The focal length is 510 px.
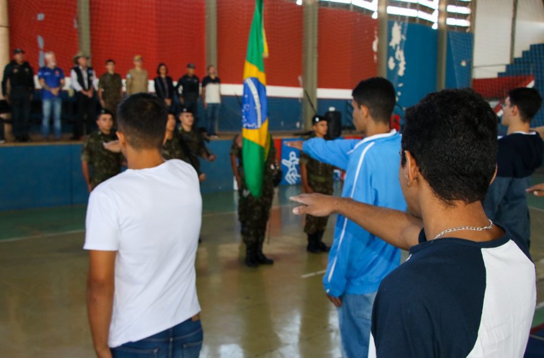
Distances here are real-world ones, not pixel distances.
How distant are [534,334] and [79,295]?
12.2 ft

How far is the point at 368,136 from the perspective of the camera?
2518 mm

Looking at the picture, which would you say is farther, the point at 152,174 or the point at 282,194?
the point at 282,194

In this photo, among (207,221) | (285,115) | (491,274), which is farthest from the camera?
(285,115)

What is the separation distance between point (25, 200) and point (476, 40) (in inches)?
635

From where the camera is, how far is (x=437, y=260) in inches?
38.0

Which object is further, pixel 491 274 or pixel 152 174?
pixel 152 174

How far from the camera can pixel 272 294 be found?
15.5ft

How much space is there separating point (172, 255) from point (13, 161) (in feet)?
25.7

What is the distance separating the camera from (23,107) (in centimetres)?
933

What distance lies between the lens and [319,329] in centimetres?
397

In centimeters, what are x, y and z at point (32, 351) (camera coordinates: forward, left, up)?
(353, 165, -119)

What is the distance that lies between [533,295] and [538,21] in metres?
19.8

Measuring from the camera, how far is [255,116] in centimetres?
459

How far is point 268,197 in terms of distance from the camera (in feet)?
18.6

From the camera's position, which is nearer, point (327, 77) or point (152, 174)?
point (152, 174)

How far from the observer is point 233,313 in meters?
4.27

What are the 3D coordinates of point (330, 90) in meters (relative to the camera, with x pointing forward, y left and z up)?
(16.55, -1.89, 2.85)

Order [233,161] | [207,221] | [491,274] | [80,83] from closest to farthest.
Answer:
[491,274] < [233,161] < [207,221] < [80,83]

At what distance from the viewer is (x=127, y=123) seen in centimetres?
189

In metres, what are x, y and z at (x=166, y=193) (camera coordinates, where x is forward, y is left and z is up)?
(1.84, 0.38, -0.05)

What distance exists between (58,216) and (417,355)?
809 centimetres

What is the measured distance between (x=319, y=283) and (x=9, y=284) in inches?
117
